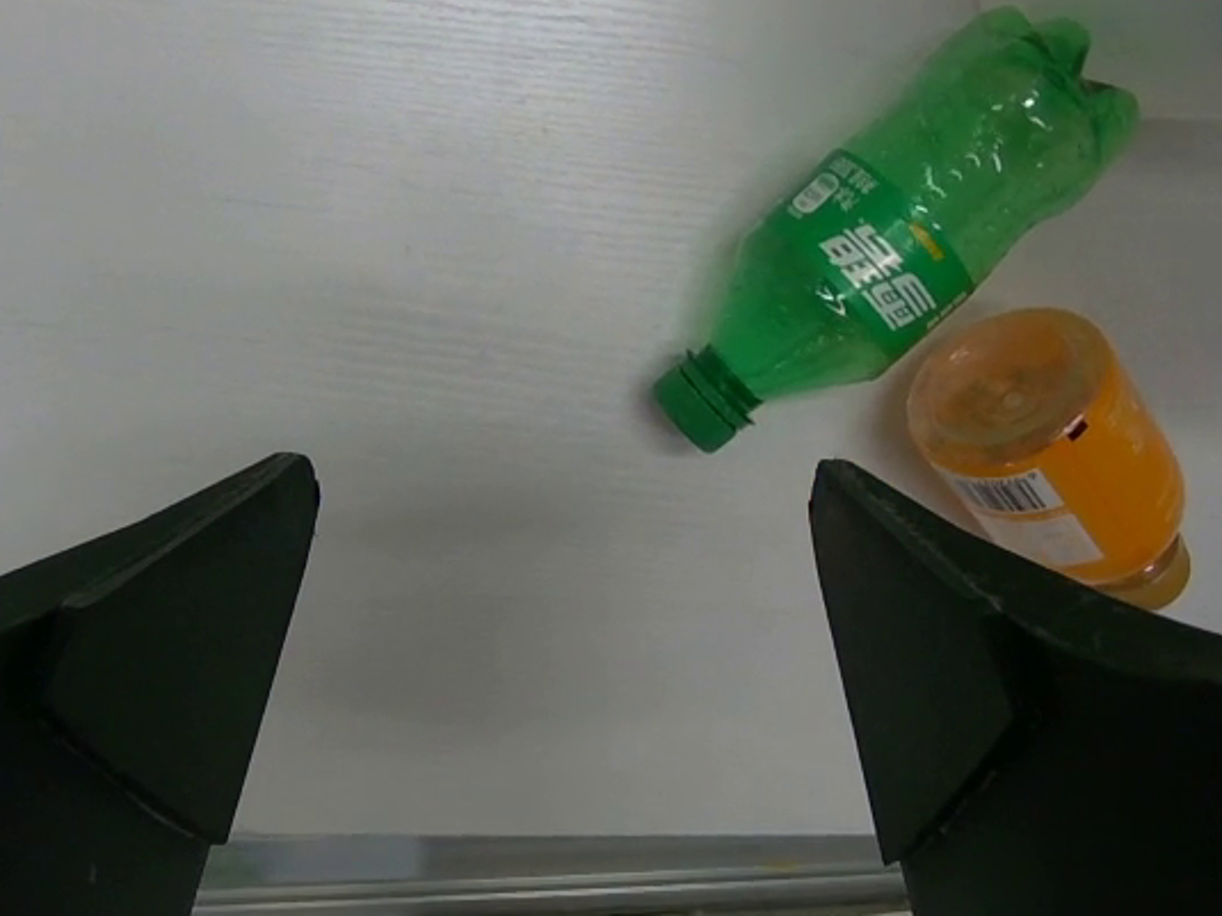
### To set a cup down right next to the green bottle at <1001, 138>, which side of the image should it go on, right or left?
Right.

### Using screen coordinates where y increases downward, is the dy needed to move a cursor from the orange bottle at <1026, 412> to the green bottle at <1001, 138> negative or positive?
Negative.

